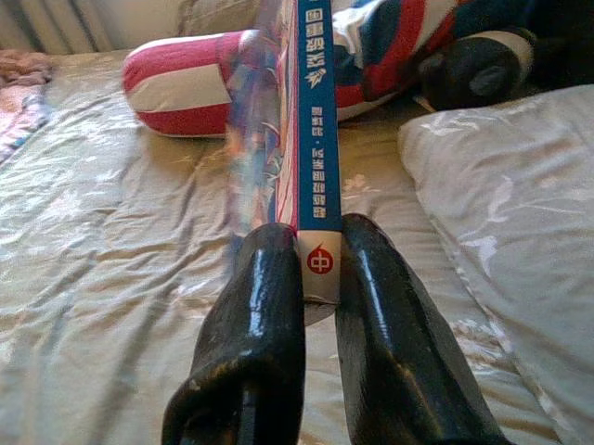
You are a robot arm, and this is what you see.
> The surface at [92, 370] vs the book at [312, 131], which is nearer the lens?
the book at [312, 131]
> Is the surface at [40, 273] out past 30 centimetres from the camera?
yes
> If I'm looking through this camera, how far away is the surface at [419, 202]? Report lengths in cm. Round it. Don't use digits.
sixty-one centimetres
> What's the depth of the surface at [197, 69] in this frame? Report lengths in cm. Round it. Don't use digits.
seventy-one centimetres
